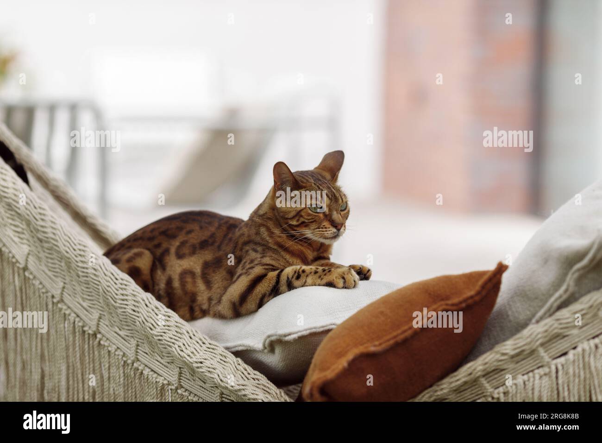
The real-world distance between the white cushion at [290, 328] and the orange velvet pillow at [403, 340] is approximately 0.6ft.
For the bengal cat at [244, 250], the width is 0.5ft.
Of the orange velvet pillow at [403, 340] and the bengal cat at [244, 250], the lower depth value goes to the orange velvet pillow.
